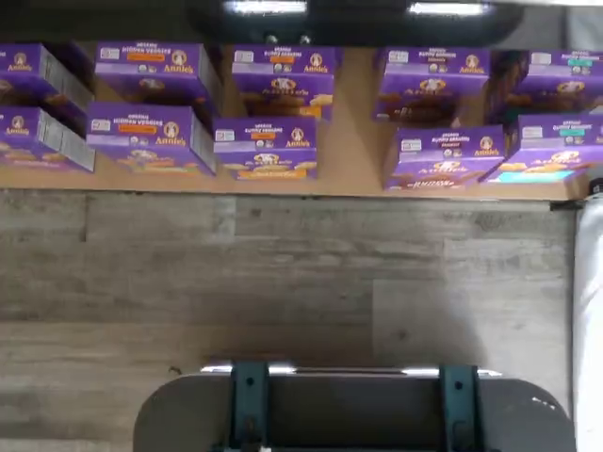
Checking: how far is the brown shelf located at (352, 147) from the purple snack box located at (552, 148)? Close to 31.7 cm.
